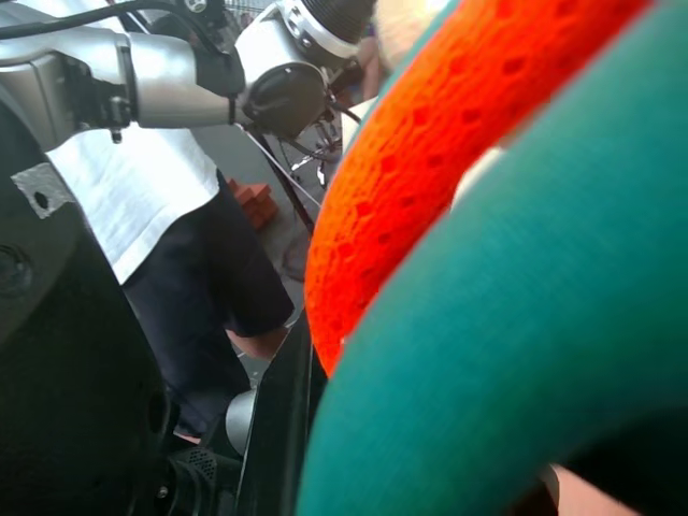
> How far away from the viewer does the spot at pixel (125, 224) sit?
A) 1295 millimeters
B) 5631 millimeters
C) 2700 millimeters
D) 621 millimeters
D)
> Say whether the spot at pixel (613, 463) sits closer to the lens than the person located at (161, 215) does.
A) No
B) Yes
B)
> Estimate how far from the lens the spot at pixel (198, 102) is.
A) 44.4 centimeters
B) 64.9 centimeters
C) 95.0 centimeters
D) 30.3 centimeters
D)
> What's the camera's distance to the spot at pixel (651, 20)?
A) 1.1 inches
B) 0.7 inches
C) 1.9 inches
C)
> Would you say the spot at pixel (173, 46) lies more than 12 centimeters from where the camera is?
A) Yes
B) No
A)
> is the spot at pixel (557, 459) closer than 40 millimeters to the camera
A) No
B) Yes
A)
